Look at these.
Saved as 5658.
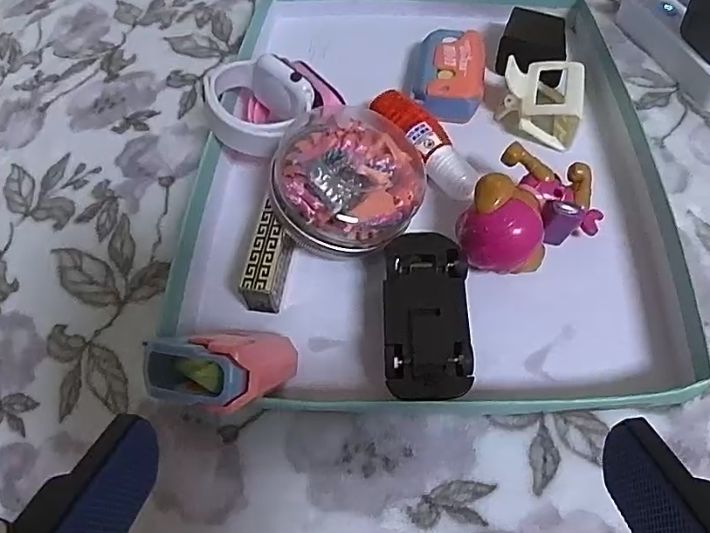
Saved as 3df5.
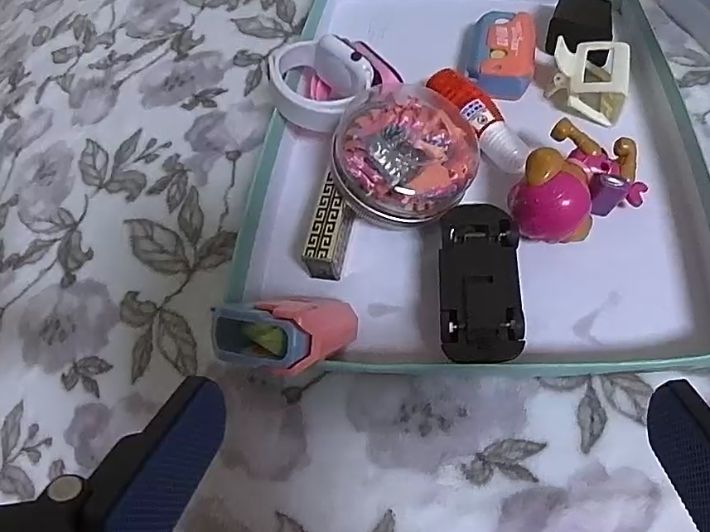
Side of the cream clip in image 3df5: right.
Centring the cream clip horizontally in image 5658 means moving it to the left.
